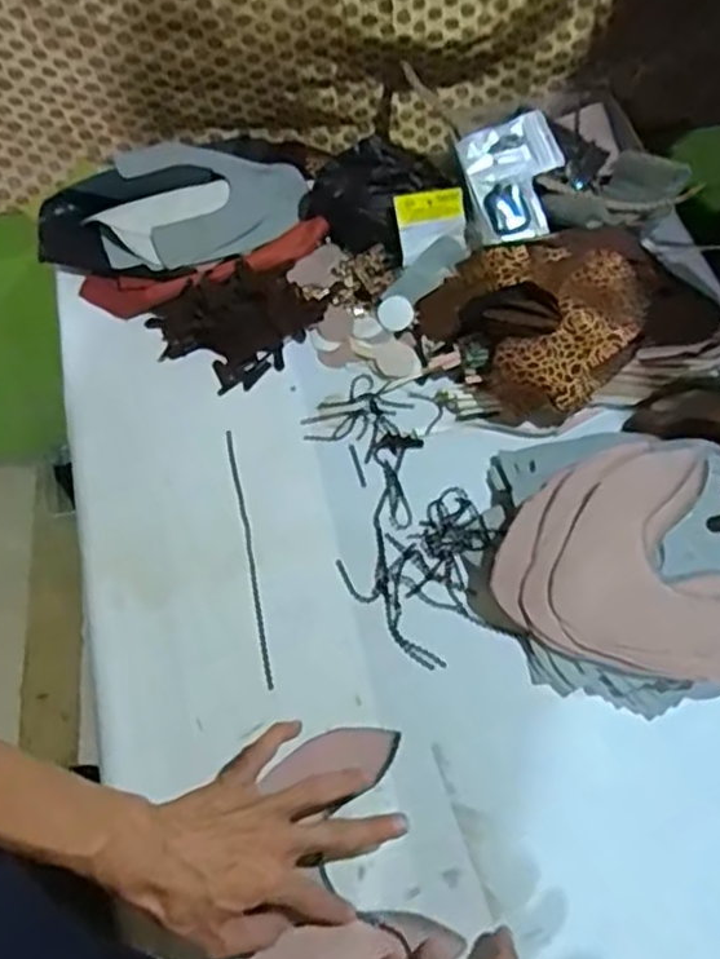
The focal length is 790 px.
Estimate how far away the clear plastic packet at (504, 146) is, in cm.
86.3
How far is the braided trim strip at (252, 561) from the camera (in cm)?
70.0
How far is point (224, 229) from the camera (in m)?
0.868
